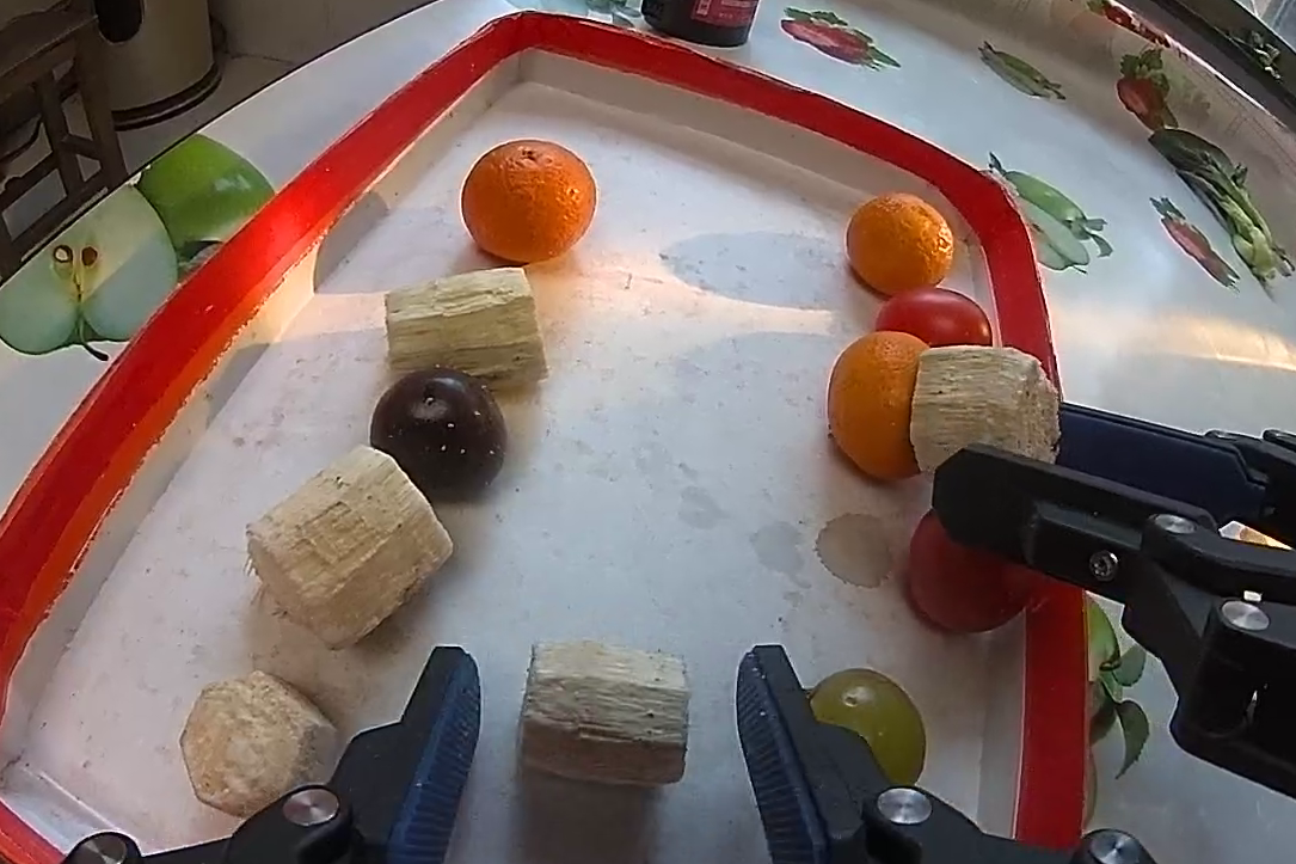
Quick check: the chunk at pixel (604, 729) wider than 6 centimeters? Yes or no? no
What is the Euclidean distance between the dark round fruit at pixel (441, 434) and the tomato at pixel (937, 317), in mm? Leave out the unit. 133
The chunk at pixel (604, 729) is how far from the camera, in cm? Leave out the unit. 11.2
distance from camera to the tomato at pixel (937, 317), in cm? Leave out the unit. 18.2
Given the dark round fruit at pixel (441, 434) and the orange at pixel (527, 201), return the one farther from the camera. orange
